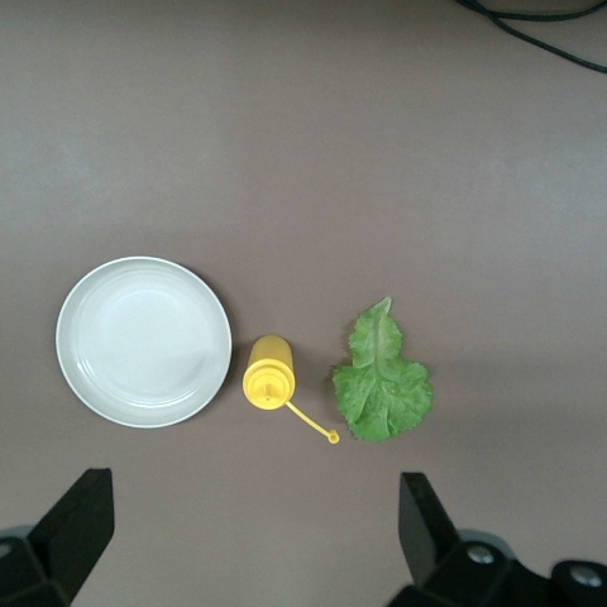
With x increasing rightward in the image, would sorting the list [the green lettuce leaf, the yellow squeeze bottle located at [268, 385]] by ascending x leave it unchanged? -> No.
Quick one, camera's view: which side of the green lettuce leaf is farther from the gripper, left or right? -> Right.
